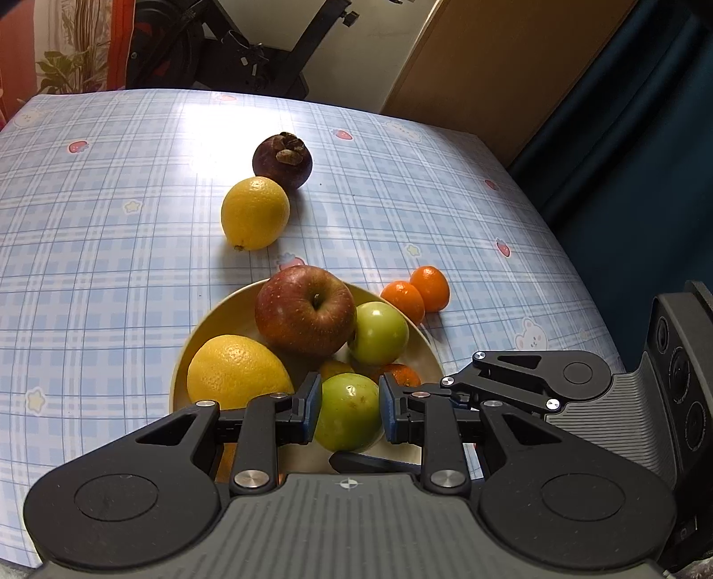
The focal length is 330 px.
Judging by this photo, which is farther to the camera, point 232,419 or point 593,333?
point 593,333

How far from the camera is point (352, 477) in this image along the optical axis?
6.1 centimetres

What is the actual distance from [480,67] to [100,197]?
0.677 m

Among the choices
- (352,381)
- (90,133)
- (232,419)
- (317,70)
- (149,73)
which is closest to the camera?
(232,419)

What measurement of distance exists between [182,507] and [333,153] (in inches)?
16.30

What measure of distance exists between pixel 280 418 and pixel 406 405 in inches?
1.70

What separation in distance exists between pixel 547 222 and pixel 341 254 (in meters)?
0.552

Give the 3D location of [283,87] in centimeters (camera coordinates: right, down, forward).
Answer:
(-21.3, -68.1, 88.8)

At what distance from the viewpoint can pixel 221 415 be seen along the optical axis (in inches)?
3.67

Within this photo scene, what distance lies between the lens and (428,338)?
297mm

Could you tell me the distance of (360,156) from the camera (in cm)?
41.2

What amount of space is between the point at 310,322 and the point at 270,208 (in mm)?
104

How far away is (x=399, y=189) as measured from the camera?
1.313 feet

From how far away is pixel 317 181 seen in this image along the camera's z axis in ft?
1.160

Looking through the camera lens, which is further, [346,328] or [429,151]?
[429,151]

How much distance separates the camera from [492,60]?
0.488 meters

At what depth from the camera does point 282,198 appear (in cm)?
25.3

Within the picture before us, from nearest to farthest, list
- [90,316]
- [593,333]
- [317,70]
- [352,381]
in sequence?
[352,381] < [90,316] < [593,333] < [317,70]

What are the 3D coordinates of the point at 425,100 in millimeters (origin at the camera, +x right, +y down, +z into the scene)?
(158, -424, 598)

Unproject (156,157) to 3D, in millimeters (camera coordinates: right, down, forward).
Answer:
(-210, -155, 291)

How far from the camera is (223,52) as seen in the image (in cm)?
79.2

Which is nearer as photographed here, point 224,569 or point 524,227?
point 224,569

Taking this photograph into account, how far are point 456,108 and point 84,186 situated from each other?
676 mm
